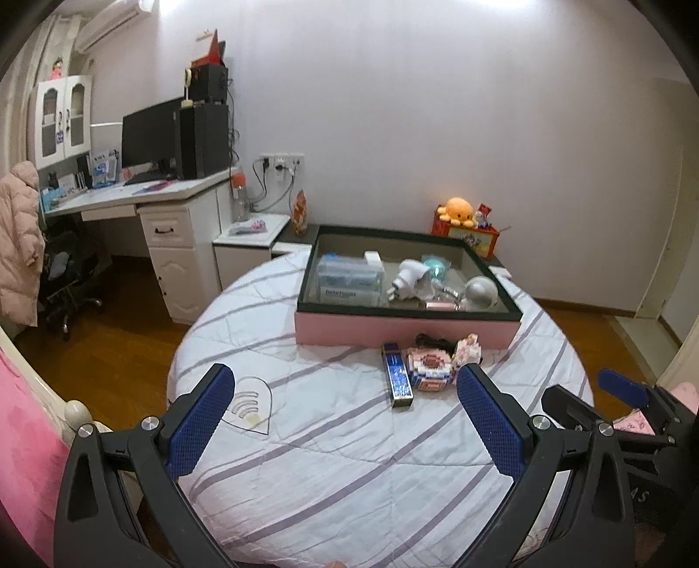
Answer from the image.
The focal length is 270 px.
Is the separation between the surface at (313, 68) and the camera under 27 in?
no
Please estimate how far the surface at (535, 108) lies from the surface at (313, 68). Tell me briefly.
The 3D distance between the surface at (535, 108) and the surface at (313, 68) comes to 49.8 in.
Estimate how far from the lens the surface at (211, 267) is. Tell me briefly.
Relative to the camera, the surface at (211, 267) sits at a depth of 47.2 in.
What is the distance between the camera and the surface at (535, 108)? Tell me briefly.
The z-distance from the camera to the surface at (535, 108) is 38.6 in.
